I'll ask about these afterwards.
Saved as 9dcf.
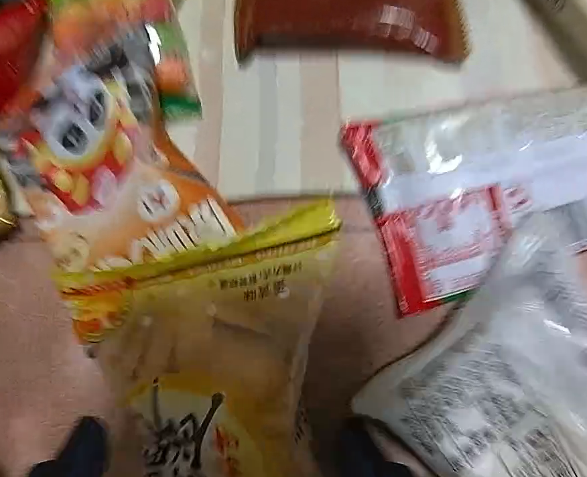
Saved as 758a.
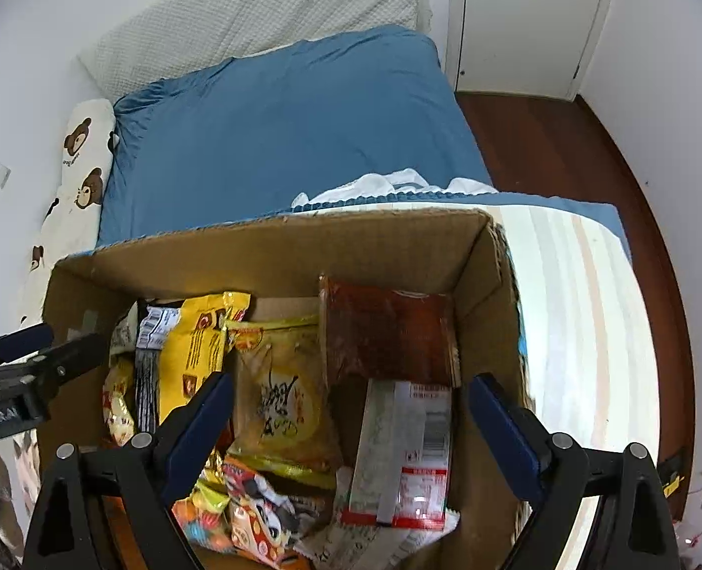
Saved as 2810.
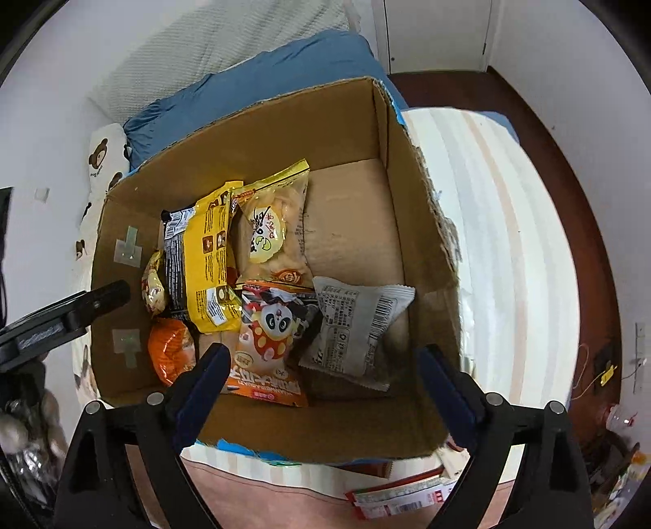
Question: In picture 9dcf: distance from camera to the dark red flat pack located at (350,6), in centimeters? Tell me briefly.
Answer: About 13.5 centimeters from the camera.

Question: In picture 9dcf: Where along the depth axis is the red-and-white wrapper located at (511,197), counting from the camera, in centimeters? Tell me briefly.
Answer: Roughly 12.0 centimeters.

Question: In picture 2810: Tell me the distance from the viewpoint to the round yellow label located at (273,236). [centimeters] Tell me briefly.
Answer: About 21.0 centimeters from the camera.

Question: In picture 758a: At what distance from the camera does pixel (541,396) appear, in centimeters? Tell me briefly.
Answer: 18.0 centimeters from the camera.

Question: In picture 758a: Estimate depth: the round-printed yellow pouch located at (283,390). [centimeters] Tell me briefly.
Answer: Maybe 17.4 centimeters.

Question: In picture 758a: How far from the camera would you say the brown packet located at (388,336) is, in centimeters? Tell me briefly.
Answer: It's about 18.3 centimeters away.

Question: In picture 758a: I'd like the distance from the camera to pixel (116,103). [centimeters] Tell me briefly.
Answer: About 100.5 centimeters from the camera.

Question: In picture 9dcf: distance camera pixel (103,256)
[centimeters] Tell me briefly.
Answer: 13.1 centimeters.

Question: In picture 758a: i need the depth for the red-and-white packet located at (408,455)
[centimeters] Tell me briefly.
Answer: 16.2 centimeters.

